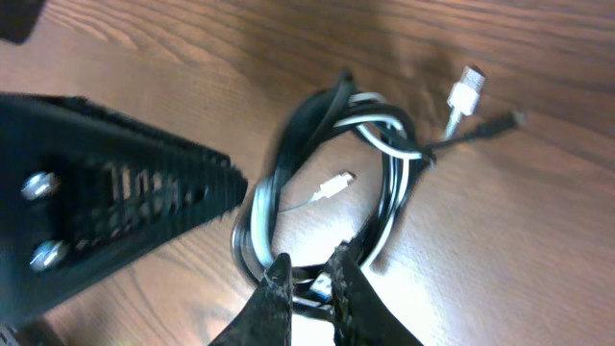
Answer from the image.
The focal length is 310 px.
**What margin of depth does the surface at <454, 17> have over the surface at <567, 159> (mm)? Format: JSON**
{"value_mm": 28}

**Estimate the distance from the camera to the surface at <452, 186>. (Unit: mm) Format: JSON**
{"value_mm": 197}

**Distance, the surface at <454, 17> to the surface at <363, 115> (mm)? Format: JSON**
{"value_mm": 107}

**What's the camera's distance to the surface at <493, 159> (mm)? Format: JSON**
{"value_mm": 187}

